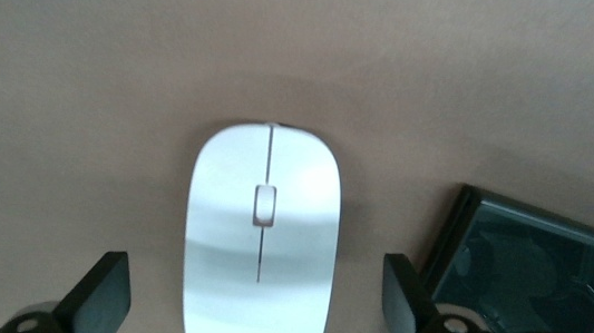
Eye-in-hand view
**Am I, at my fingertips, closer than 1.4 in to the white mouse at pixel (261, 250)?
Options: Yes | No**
Yes

